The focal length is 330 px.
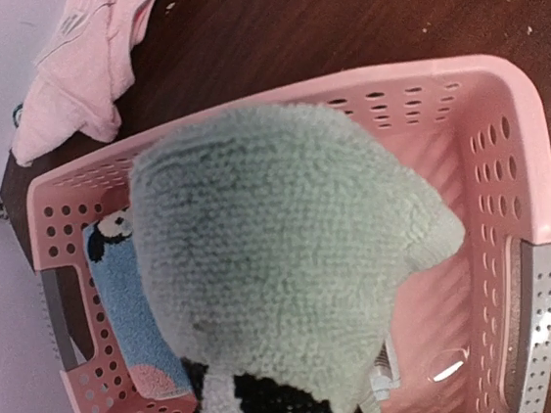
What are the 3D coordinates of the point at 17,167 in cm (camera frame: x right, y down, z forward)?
(-35.7, -5.5, 35.7)

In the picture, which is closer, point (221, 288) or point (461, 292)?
point (221, 288)

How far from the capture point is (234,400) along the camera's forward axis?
0.05m

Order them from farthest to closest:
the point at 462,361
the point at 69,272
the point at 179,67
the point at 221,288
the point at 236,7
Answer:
the point at 69,272 > the point at 179,67 > the point at 236,7 > the point at 462,361 > the point at 221,288

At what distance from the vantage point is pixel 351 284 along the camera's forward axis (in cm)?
6.3

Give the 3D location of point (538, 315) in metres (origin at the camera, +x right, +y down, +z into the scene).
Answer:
(0.092, 0.038, 0.086)

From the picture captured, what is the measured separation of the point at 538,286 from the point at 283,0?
0.731 feet

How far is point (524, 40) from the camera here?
14.3 centimetres

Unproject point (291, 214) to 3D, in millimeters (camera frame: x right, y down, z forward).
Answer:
(3, 2, 61)

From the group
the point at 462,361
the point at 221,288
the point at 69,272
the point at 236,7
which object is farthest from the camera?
the point at 69,272

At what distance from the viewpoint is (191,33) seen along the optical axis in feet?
0.76

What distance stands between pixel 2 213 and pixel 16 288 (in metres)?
0.15

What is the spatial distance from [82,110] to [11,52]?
8.85 inches

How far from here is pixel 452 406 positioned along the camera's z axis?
169 millimetres

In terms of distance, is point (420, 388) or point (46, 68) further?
point (46, 68)

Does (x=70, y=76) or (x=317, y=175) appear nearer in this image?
(x=317, y=175)

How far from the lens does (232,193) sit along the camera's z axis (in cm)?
6.2

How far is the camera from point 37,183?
0.632ft

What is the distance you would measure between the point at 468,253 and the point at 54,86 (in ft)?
1.12

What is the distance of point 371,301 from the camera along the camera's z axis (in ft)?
0.21

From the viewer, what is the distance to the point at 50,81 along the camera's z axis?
23.2 cm

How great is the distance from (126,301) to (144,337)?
25 millimetres

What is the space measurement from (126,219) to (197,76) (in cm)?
11.7
